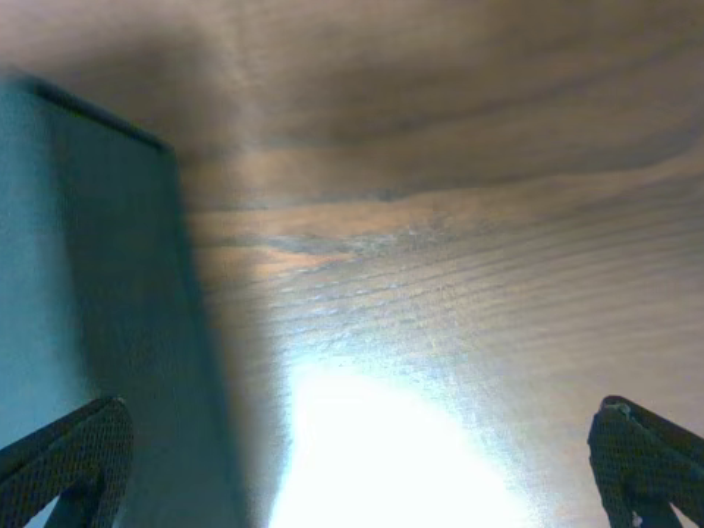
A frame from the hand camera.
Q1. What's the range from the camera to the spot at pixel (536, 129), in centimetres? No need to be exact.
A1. 19 centimetres.

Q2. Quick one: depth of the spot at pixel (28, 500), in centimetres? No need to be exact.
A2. 7 centimetres.

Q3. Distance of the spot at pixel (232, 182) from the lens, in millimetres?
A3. 200 millimetres.

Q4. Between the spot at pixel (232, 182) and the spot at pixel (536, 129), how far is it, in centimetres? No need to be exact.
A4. 13 centimetres.

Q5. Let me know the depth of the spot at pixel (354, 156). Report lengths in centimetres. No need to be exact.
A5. 19 centimetres.

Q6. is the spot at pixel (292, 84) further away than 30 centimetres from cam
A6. Nope.

